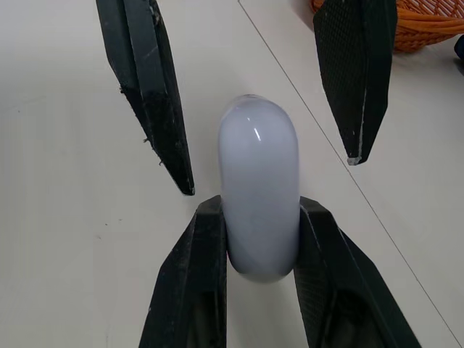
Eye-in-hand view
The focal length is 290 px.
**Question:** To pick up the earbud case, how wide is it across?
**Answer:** 0.8 inches

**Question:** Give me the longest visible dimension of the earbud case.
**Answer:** 1.9 inches

